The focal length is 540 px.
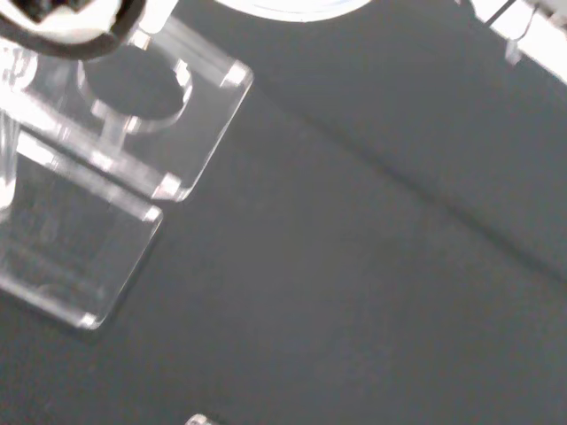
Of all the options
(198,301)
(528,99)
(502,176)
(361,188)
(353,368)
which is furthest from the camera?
(528,99)

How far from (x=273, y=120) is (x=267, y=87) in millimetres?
38

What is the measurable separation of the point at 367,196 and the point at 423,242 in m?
0.075

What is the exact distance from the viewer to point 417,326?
502mm

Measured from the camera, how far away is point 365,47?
627 mm

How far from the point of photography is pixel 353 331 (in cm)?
46.7

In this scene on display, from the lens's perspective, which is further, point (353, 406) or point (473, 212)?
point (473, 212)

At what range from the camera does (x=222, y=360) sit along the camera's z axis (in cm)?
40.5

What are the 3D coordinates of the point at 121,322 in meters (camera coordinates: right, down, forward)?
(-0.116, 0.077, 0.383)

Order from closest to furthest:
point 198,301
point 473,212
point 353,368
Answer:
1. point 198,301
2. point 353,368
3. point 473,212

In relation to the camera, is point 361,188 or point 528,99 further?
point 528,99

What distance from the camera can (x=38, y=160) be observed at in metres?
0.400

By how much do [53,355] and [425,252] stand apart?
13.77 inches

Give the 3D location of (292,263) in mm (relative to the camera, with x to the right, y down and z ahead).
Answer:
(6, 43, 467)

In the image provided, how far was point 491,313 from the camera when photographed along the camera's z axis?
0.551 m

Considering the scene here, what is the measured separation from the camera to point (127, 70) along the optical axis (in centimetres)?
46.7

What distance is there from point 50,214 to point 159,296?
9.6cm

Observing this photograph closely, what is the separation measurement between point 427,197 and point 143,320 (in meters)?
0.328

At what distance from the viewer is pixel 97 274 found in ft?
1.272

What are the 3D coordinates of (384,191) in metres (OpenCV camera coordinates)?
(0.101, -0.022, 0.551)

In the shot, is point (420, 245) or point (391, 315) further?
point (420, 245)

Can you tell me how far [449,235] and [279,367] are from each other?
9.77 inches

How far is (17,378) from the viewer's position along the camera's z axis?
0.342m
